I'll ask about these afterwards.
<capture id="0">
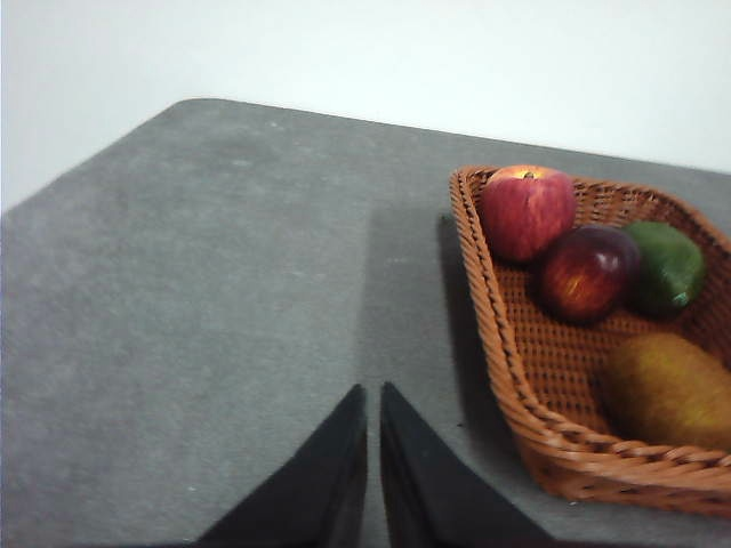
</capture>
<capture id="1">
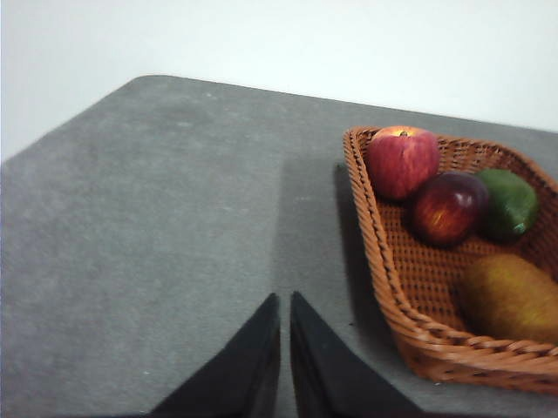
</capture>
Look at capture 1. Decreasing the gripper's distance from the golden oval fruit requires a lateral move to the right.
